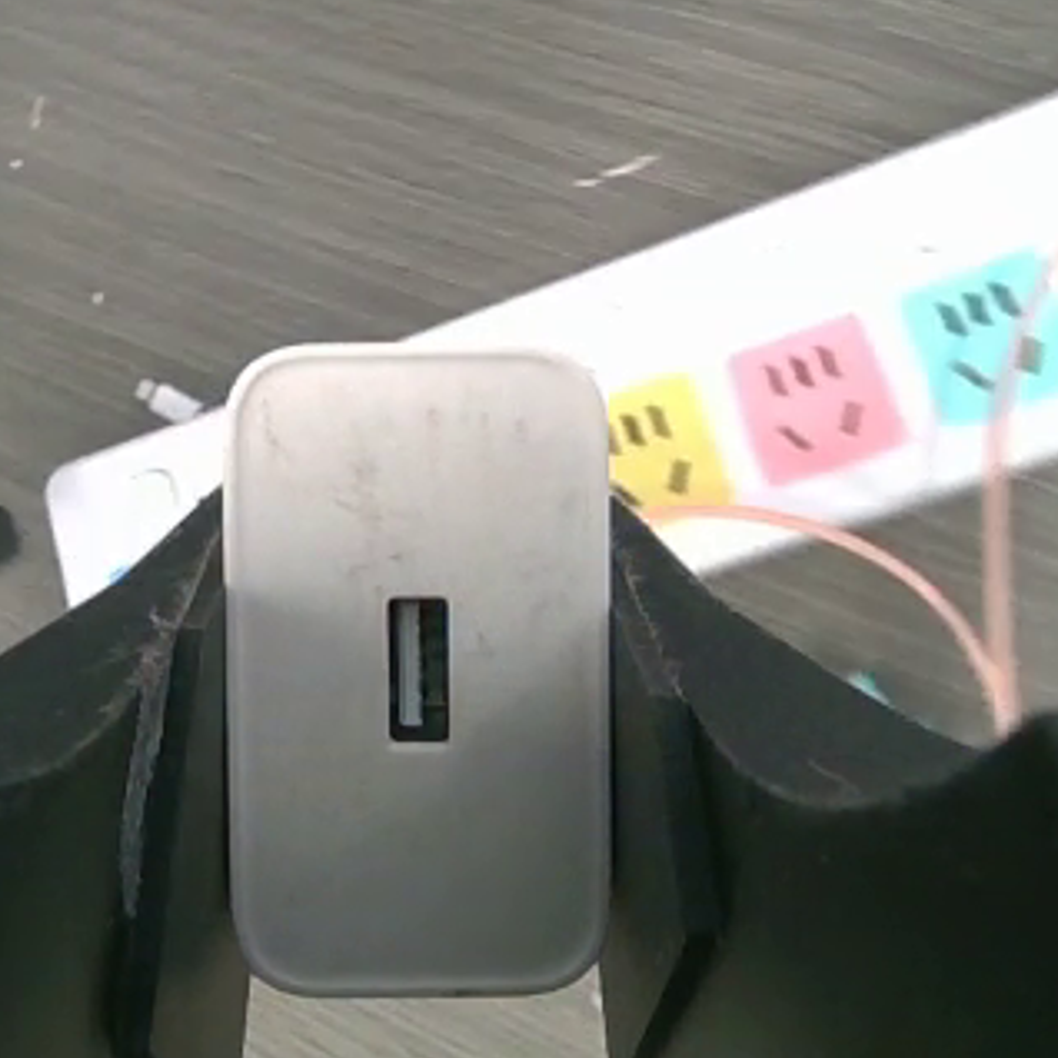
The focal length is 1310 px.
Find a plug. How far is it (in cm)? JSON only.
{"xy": [417, 507], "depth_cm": 10.7}
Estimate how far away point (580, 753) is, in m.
0.106
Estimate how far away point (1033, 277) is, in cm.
29.3
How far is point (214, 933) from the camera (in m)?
0.102
